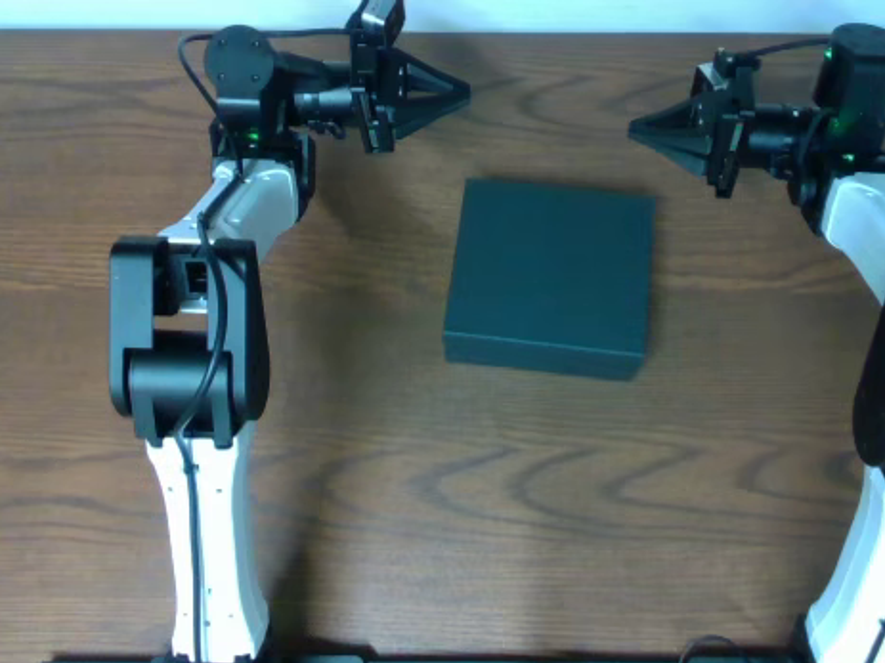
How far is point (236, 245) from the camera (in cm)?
58.9
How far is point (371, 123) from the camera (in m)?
0.781
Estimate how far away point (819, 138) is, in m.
0.765
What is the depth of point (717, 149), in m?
0.771
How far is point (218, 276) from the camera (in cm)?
57.5
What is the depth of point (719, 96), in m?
0.794
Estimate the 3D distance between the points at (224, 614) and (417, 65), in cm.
48.9
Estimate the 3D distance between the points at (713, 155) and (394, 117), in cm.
28.7
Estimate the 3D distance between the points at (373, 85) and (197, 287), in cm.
28.2
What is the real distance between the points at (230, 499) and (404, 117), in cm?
36.3
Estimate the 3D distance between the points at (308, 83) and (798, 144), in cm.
43.3
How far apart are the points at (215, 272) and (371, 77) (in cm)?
29.3
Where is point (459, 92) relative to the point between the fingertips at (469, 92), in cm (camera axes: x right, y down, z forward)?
-0.8, 0.2, -0.7
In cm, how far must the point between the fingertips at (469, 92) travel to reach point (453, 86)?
1.5
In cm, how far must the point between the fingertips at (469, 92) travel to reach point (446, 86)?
2.1
